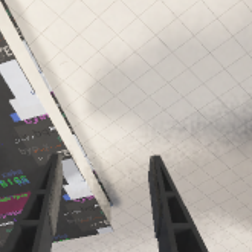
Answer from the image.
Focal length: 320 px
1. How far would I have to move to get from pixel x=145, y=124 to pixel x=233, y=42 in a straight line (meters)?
About 0.065 meters
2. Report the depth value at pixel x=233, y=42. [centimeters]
About 15.4 centimeters
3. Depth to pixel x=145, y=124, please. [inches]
About 7.4 inches
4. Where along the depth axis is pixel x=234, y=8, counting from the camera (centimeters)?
About 14.2 centimeters
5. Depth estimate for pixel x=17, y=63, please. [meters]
About 0.134 meters
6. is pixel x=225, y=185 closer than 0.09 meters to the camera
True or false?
False
